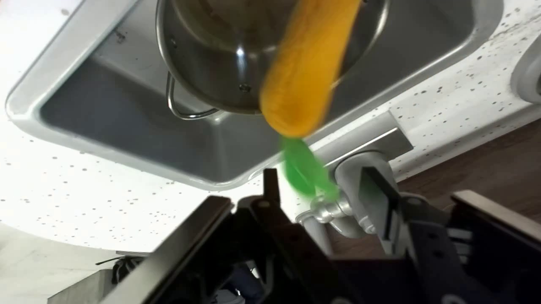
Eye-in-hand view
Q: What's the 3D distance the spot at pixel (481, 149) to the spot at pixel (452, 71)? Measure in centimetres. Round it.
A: Roughly 17 cm in a straight line.
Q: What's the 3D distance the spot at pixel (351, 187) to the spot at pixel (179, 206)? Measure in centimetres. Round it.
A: Roughly 18 cm in a straight line.
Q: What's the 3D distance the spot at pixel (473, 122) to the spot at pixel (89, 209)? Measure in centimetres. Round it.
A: Roughly 38 cm in a straight line.
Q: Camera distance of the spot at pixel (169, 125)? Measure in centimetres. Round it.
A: I'd say 28 cm.
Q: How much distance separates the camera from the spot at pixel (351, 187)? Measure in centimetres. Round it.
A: 31 cm.
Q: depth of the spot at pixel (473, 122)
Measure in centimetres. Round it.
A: I'd say 29 cm.
